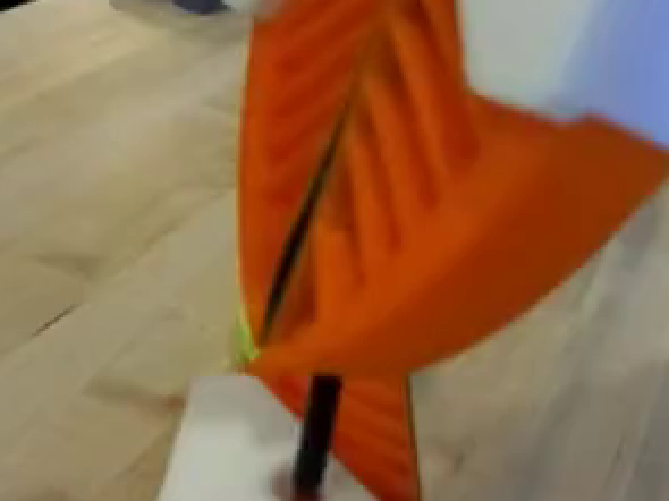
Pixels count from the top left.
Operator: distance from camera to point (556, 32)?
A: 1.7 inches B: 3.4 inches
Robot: B
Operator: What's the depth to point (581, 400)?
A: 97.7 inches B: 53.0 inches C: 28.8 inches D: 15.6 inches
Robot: D
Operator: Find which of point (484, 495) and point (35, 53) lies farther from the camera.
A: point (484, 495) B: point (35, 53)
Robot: B
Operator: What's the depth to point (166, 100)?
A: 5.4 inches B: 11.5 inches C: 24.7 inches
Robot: C
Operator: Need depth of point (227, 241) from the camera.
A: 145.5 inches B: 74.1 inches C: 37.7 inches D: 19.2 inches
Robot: D
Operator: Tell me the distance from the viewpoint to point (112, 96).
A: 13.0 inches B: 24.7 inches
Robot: B
